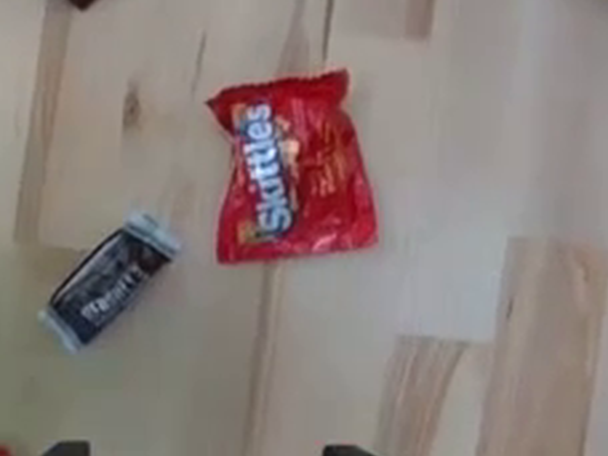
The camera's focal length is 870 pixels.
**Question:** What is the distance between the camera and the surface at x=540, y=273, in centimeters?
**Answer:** 39.7

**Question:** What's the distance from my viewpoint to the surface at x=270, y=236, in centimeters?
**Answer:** 38.7

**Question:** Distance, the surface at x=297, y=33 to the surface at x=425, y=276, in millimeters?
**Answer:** 122

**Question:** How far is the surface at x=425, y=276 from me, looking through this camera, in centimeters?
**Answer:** 39.5

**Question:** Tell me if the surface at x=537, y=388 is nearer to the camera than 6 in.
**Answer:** No

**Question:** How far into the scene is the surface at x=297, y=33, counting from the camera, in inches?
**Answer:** 16.0

